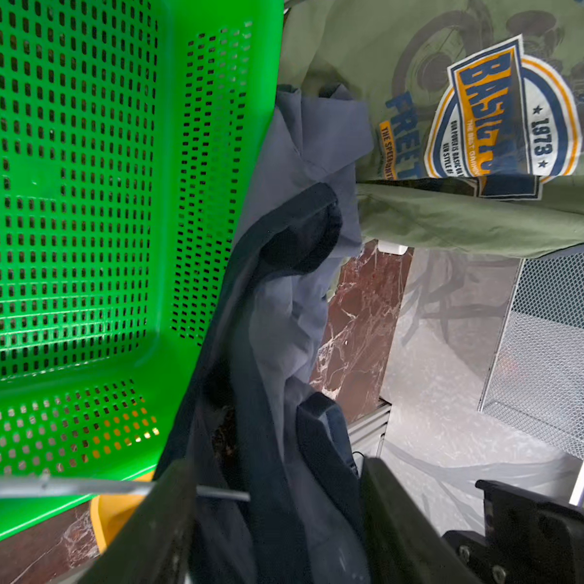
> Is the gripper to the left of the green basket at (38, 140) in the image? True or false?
False.
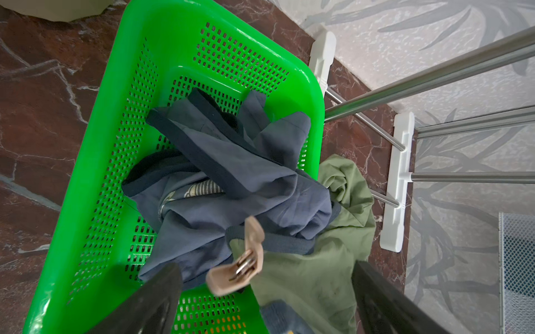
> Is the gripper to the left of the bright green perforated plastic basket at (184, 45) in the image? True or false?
False.
